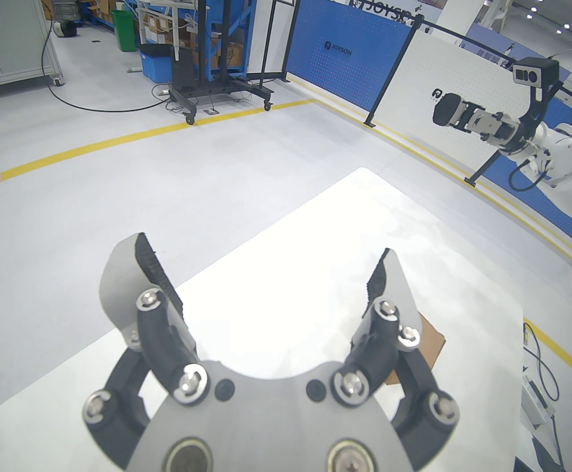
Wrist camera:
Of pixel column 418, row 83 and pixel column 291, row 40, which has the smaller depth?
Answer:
pixel column 418, row 83
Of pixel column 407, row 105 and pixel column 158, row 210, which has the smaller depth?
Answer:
pixel column 158, row 210
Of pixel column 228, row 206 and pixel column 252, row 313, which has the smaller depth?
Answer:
pixel column 252, row 313
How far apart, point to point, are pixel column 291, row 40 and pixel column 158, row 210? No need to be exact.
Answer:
approximately 11 feet
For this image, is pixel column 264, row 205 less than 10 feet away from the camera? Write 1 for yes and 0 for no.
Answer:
1
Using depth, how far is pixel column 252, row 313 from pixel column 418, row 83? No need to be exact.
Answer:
approximately 10 feet
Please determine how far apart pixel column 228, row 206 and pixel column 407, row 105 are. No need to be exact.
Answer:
approximately 9 feet
